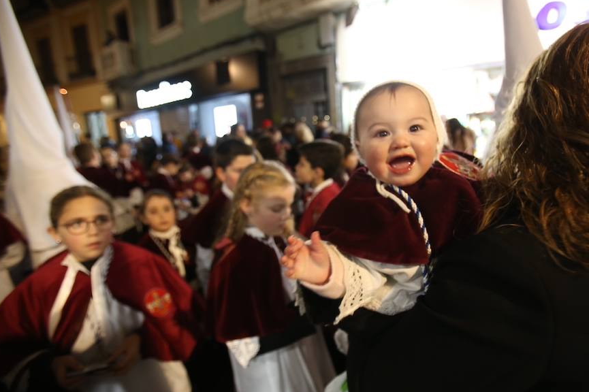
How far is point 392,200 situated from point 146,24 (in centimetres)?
1472

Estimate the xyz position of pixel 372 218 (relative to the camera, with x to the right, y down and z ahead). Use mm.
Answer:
(223, 63, 964)

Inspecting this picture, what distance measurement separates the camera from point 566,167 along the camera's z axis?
66 centimetres

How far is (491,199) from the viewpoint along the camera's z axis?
784 mm

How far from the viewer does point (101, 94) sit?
15525 mm

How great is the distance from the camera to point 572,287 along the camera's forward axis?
0.57m

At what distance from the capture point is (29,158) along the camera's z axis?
212 centimetres

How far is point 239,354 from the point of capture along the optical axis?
1677 mm

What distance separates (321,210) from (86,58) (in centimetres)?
1722

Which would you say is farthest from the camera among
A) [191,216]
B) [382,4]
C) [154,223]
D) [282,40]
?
[282,40]

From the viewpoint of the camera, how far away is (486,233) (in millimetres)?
652

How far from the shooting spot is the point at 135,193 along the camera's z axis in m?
4.86

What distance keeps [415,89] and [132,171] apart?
5591 mm

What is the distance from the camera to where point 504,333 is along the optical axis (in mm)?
588

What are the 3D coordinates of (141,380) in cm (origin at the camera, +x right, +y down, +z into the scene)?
(-75, 90, 166)

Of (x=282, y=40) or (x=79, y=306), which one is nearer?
(x=79, y=306)

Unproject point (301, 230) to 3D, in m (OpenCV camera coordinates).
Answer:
(0.05, 0.27, 2.62)

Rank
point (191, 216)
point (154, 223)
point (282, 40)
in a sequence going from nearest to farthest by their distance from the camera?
point (154, 223) → point (191, 216) → point (282, 40)

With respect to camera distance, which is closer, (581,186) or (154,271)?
(581,186)

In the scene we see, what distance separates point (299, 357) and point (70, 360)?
1.08 m

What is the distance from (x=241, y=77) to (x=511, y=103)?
983 centimetres

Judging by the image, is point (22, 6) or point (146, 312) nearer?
point (146, 312)

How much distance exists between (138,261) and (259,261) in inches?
24.1
